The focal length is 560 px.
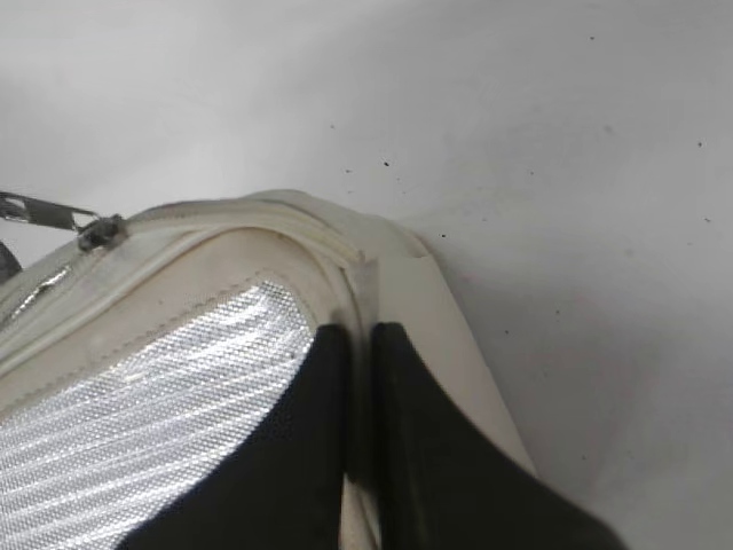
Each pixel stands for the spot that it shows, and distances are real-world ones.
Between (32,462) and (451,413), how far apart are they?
0.364 feet

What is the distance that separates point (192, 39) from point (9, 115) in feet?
0.37

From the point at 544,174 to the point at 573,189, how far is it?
0.01 meters

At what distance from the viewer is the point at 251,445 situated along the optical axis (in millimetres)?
76

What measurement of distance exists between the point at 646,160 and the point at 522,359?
0.312ft

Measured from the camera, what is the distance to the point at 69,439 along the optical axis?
0.439ft

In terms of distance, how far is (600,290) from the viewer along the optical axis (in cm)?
23.3

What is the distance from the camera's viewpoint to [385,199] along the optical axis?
0.25m

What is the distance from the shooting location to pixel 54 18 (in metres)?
0.29

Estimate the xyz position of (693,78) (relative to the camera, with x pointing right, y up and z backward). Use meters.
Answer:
(0.128, 0.069, -0.224)

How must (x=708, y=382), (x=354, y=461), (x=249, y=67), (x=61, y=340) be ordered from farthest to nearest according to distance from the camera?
(x=249, y=67), (x=708, y=382), (x=61, y=340), (x=354, y=461)

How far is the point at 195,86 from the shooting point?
0.897 feet

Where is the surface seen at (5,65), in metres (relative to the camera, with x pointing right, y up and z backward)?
(-0.192, 0.100, -0.299)

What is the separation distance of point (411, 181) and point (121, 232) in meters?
0.15

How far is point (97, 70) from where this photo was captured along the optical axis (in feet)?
0.94

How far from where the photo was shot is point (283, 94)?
263 millimetres

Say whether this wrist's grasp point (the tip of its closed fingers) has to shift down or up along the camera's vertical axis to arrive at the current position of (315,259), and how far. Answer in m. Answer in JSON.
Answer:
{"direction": "up", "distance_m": 0.024}

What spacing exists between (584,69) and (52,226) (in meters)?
0.27

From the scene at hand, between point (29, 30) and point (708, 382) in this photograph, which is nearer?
point (708, 382)

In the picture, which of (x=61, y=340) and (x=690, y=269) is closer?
(x=61, y=340)

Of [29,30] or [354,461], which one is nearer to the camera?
[354,461]

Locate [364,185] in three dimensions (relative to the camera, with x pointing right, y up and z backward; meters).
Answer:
(-0.002, 0.031, -0.255)

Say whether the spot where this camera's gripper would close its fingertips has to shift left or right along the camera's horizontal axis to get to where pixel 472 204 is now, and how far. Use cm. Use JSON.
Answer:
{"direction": "right", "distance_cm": 4.6}

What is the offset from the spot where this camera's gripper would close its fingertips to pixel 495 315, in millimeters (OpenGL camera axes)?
(56, -1, -122)

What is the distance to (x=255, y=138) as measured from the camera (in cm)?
26.7

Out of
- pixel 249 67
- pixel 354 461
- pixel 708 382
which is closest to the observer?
pixel 354 461

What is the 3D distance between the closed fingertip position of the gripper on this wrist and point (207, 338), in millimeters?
35
